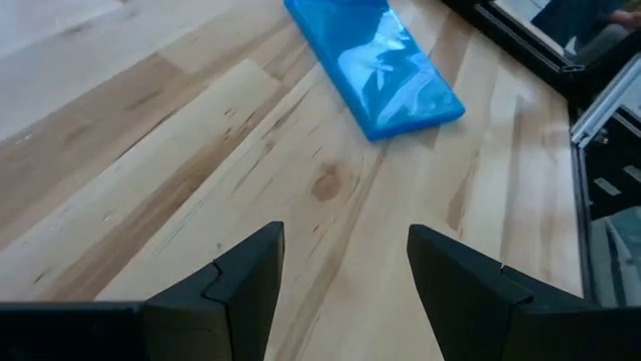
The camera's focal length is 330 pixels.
How big is the gap between the gripper tips and the blue case located at (x=402, y=100) in cm? Leave out the unit.
=> 22.6
